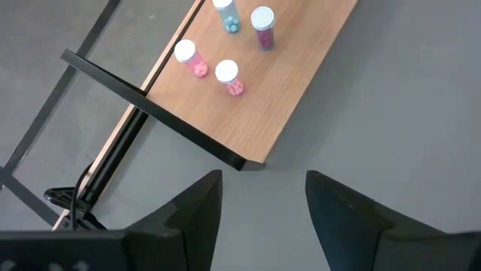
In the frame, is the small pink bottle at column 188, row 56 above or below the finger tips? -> The small pink bottle at column 188, row 56 appears above the finger tips in the frame.
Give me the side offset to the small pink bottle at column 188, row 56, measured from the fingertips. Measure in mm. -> About 75 mm to the left.
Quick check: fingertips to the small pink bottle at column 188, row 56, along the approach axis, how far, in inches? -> Approximately 8.2 in.
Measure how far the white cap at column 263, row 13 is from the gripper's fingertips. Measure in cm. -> 23.5 cm, roughly.
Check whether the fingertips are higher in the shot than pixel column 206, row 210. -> Yes.
